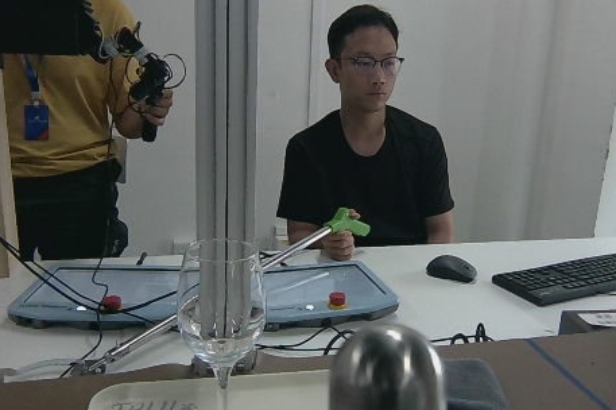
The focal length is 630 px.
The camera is 36.6cm above the table.
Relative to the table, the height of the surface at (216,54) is 35.3cm.
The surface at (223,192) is 21.4cm above the table.
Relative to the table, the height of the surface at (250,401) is 0.0cm.
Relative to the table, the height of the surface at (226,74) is 33.4cm.
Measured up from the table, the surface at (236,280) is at 17.7cm.
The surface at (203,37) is 36.8cm above the table.
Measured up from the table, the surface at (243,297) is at 16.3cm.
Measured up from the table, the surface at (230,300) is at 16.0cm.
